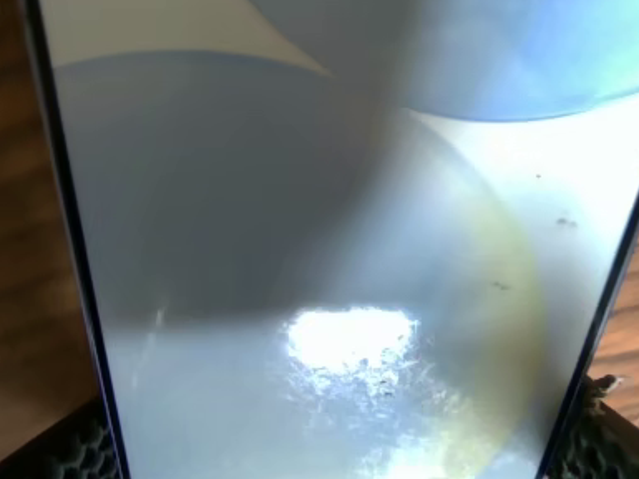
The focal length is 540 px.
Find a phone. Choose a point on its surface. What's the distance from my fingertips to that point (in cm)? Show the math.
Where the fingertips would meet: pixel (311, 426), depth ≈ 9.5 cm
Phone: pixel (365, 111), depth ≈ 6.4 cm
Ahead = object depth - fingertip depth = 6.4 - 9.5 = -3.1 cm
Right of the fingertips ≈ 0.7 cm
Down from the fingertips ≈ -4.8 cm
Straight-line distance = sqrt(ahead^2 + right^2 + down^2) = sqrt((-3.1)^2 + 0.7^2 + (-4.8)^2) = 5.8 cm
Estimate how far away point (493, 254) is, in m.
0.074
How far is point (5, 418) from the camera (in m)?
0.095
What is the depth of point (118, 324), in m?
0.076
